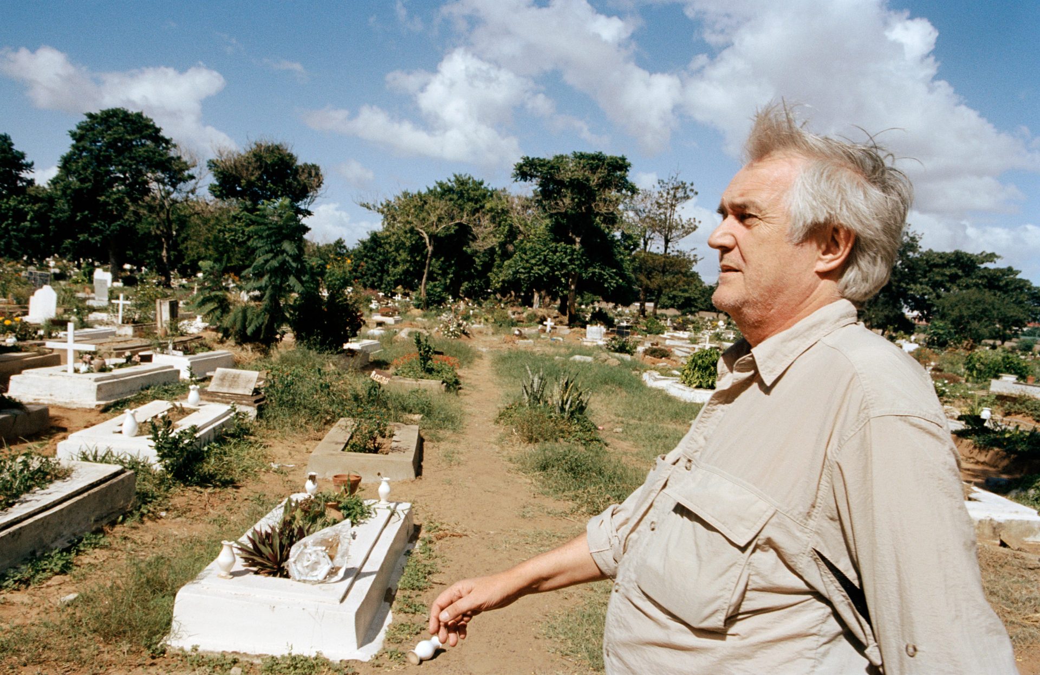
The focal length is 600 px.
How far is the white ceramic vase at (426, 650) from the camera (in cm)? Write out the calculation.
Opposite edges: (407, 659), (440, 642)
True span ≈ 18.5 cm
Span in the image = √((440 − 407)² + (659 − 642)²) = 37 px
Distance = focal length × true span / span in the image = 600 × 18.5 / 37 = 300.0 cm
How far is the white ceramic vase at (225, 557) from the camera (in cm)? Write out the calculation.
Opposite edges: (231, 541), (221, 578)
True span ≈ 20.7 cm
Span in the image = √((231 − 221)² + (578 − 541)²) = 38 px
Distance = focal length × true span / span in the image = 600 × 20.7 / 38 = 326.8 cm
